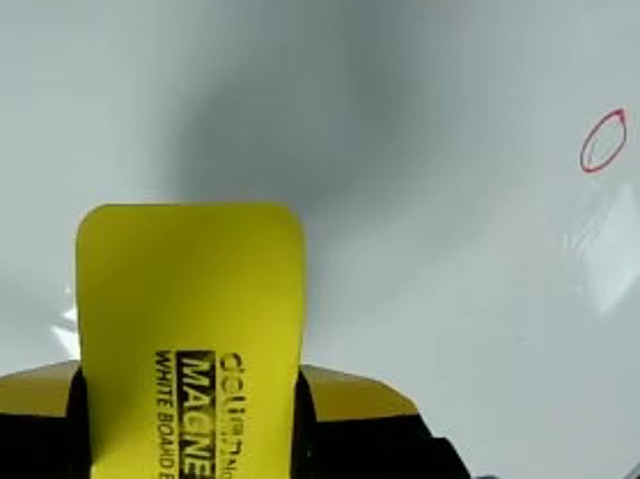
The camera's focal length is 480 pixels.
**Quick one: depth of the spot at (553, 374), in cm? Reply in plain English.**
In camera coordinates, the spot at (553, 374) has a depth of 24.5cm.

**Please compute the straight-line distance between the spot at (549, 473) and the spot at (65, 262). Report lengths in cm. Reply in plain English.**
The vector from the spot at (549, 473) to the spot at (65, 262) has a length of 30.7cm.

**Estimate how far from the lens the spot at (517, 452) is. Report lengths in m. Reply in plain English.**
From the lens, the spot at (517, 452) is about 0.251m away.

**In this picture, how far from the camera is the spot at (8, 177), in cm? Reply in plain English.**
Measured from the camera, the spot at (8, 177) is 17.0cm away.

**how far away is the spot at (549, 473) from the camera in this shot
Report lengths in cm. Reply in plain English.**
The distance between the lens and the spot at (549, 473) is 26.2cm.

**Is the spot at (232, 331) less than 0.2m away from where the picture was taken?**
yes

